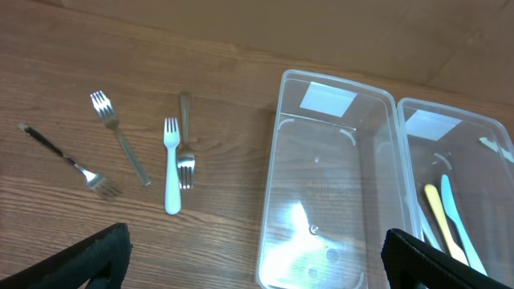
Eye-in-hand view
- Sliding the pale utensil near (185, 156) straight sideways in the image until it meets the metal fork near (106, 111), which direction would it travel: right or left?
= left
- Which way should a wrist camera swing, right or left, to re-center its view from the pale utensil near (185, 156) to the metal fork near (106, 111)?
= left
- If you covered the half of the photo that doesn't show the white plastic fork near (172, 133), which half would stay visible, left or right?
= left
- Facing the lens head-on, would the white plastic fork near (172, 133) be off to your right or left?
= right
